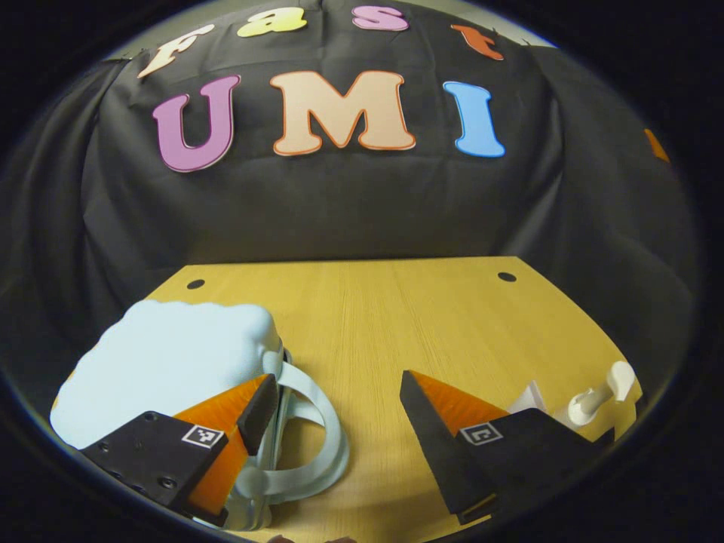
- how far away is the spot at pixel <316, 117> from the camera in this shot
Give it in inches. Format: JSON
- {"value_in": 17.9}
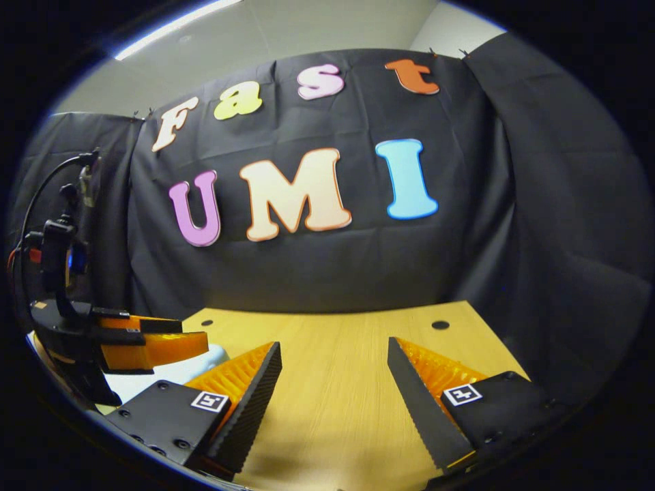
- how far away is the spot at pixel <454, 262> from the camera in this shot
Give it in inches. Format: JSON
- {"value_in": 28.1}
